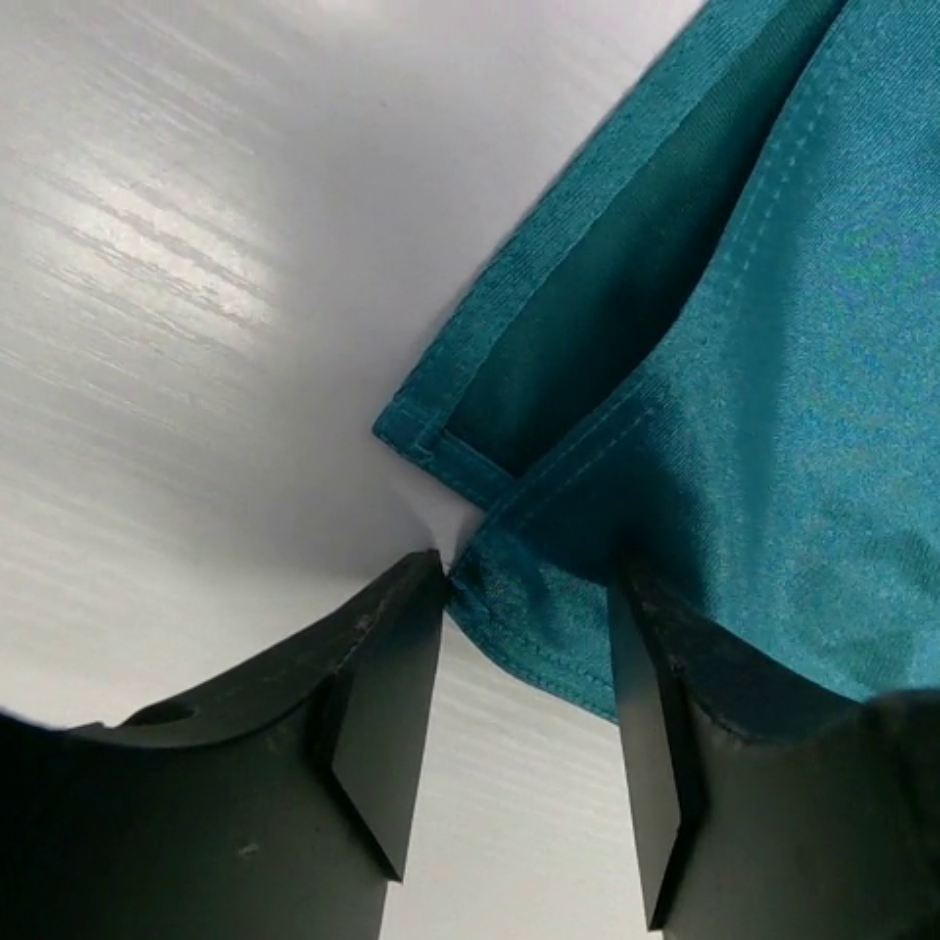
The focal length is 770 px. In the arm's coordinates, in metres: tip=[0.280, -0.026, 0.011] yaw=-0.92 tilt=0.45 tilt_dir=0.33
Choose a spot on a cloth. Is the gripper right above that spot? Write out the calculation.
Cloth: at (823, 341)
Spot straight below the gripper: (521, 564)
Gap right in the image ≈ 0.056 m
Gap up in the image ≈ 0.042 m
Image right, in the arm's axes = (cos(yaw), sin(yaw)) = (cos(-0.92), sin(-0.92)) = (0.606, -0.796)
Image up, in the arm's axes = (-sin(yaw), cos(yaw)) = (0.796, 0.606)
Move = gap right × image right + gap up × image up = 0.056 × (0.606, -0.796) + 0.042 × (0.796, 0.606) = (0.067, -0.019) m
New position = tip + move = (0.280, -0.026) + (0.067, -0.019) = (0.347, -0.045) m
Length of the move = √(0.067² + (-0.019)²) = 0.070 m
Lined up (within 0.02 m)? 0.070 ≥ 0.02, so no
